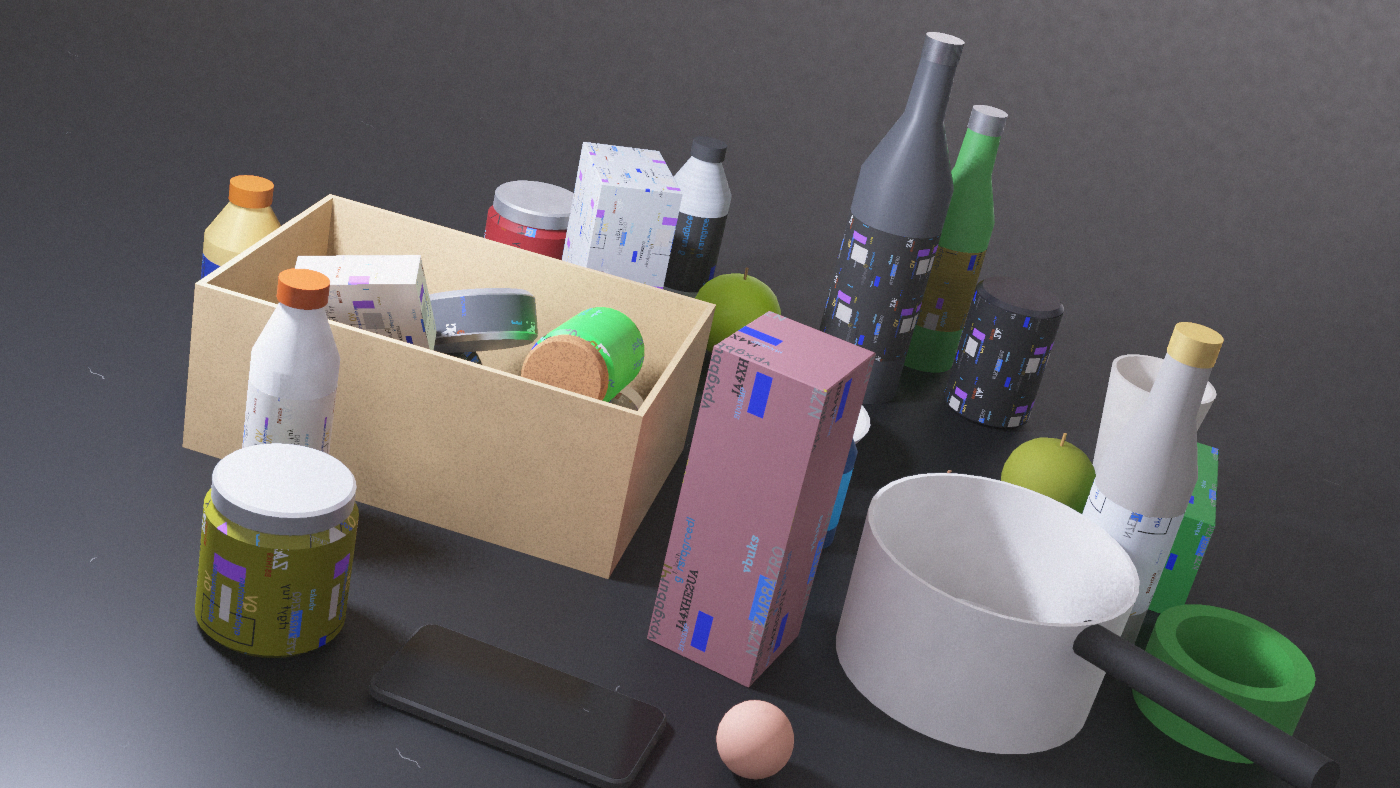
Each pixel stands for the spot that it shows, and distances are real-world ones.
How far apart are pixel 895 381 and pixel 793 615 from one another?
1.339 feet

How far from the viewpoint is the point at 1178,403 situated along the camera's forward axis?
105.0 cm

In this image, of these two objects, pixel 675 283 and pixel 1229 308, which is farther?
pixel 1229 308

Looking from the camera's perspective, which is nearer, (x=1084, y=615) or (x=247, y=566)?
(x=247, y=566)

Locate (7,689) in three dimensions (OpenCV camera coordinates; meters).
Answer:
(-0.361, 0.154, 0.883)

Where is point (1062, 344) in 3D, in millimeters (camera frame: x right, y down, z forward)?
(344, -47, 1611)

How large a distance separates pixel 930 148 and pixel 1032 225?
62.3 cm

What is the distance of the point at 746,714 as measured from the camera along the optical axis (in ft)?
3.035

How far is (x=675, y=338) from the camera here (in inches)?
48.42

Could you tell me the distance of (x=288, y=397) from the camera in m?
1.009

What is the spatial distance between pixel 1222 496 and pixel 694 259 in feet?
1.598

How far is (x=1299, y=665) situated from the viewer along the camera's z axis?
1.076m

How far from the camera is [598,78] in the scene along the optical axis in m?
2.080

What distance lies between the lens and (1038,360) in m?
1.387

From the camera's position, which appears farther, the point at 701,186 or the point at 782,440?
the point at 701,186

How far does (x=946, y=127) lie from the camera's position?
2.202 meters

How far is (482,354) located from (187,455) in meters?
0.242
